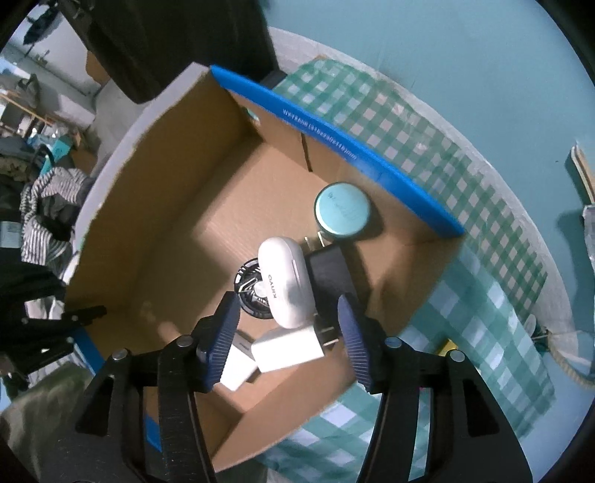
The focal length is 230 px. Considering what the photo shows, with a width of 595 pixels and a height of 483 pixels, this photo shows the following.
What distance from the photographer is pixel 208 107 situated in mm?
175

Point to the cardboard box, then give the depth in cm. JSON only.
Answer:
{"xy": [156, 208], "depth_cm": 21.2}

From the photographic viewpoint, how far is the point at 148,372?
61mm

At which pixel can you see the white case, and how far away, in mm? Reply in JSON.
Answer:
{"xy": [286, 282], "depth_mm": 172}

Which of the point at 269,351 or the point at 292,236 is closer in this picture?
the point at 269,351

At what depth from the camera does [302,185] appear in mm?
235

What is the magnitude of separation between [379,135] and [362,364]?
0.65 m

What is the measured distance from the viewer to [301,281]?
0.17m

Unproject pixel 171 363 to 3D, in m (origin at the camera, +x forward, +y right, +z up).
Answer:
(0.061, -0.039, -0.041)

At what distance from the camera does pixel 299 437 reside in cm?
21.0

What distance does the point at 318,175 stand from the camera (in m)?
0.23

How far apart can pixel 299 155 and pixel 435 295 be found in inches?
7.97

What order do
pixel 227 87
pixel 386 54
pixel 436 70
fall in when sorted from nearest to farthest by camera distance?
pixel 227 87 → pixel 436 70 → pixel 386 54

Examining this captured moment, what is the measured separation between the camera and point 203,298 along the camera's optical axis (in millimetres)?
241

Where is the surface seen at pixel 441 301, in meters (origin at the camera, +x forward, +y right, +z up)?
(0.202, 0.167, -0.066)

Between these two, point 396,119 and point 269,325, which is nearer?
point 269,325

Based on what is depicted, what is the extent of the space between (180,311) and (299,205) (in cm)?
18.6

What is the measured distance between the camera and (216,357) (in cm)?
7.4

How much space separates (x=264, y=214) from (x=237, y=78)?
0.455ft
